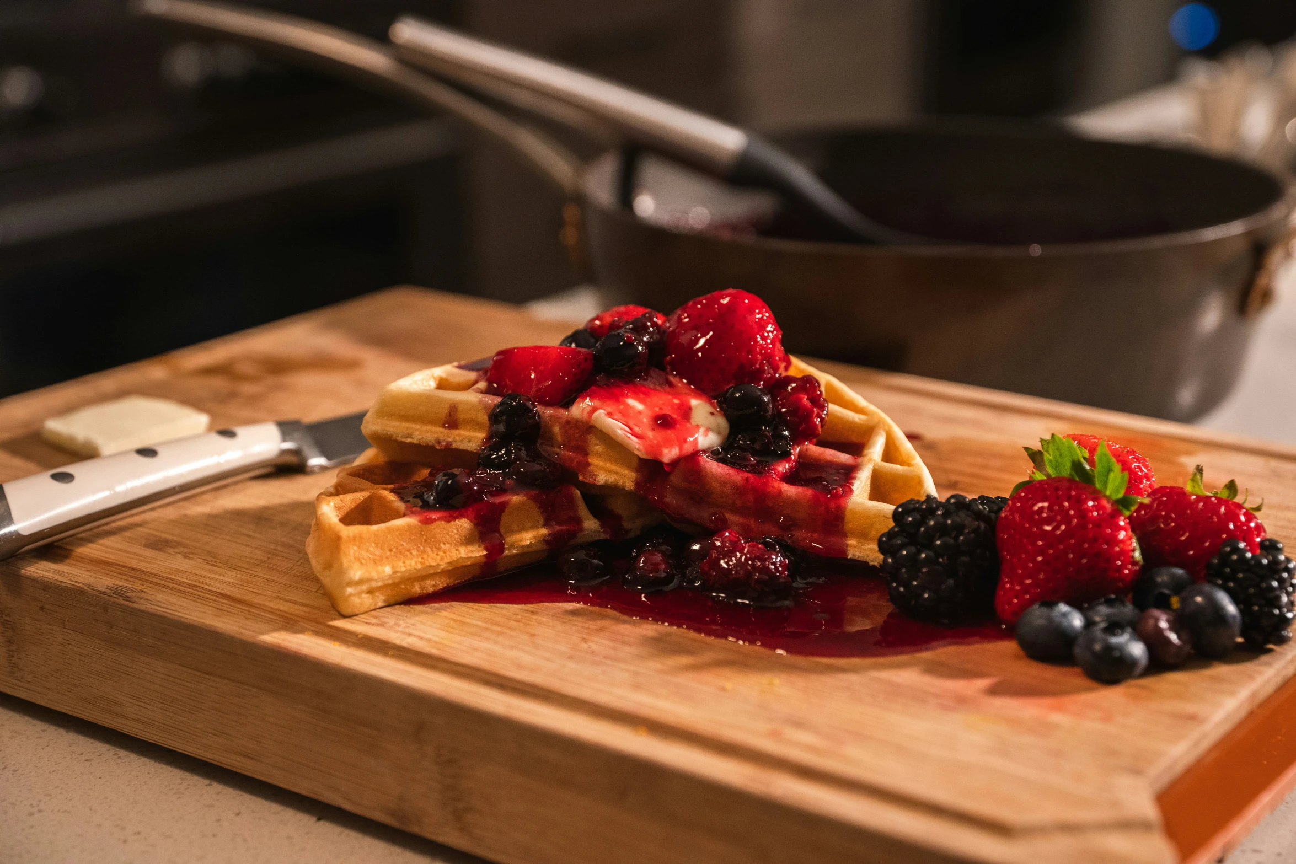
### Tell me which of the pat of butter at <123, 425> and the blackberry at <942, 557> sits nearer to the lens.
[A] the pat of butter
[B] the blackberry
[B] the blackberry

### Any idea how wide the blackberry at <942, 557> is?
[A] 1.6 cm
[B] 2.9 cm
[B] 2.9 cm

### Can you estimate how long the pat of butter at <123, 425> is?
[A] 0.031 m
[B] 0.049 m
[B] 0.049 m

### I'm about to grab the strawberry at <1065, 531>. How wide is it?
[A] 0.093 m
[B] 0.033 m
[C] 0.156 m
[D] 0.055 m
[B] 0.033 m

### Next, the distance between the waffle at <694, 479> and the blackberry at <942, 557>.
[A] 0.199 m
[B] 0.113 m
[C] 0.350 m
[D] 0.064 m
[D] 0.064 m

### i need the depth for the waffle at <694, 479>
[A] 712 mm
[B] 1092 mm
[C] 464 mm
[C] 464 mm

